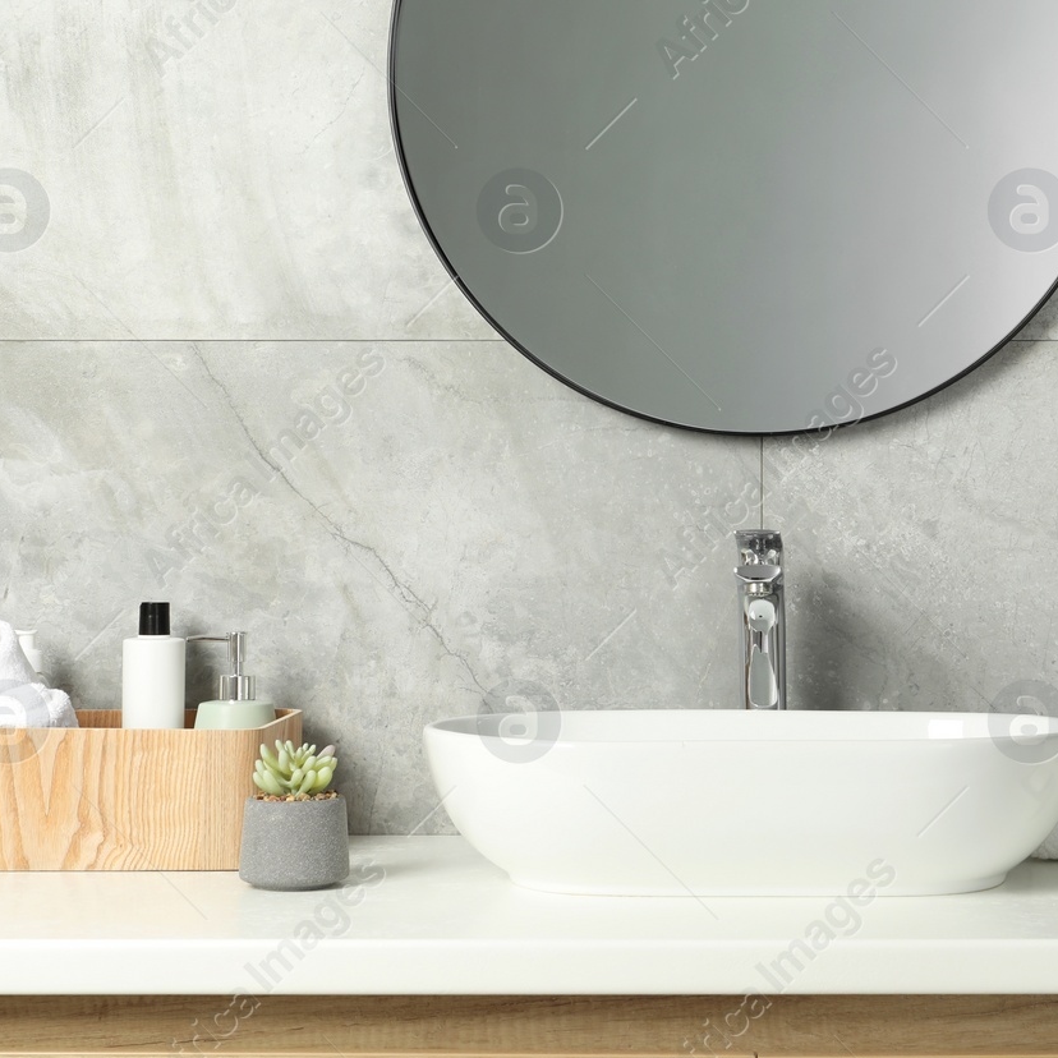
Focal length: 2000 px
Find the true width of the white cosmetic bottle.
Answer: Somewhere near 0.05 metres.
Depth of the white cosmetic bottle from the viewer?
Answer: About 1.77 metres from the camera.
